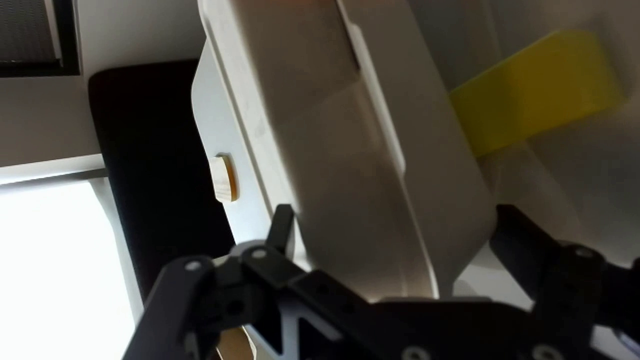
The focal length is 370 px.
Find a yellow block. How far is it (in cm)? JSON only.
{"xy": [539, 90], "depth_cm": 13.2}
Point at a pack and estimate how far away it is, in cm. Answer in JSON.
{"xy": [340, 150], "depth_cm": 13.5}
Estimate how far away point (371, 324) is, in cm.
7.8
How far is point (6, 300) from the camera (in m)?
1.048
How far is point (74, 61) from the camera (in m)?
1.082
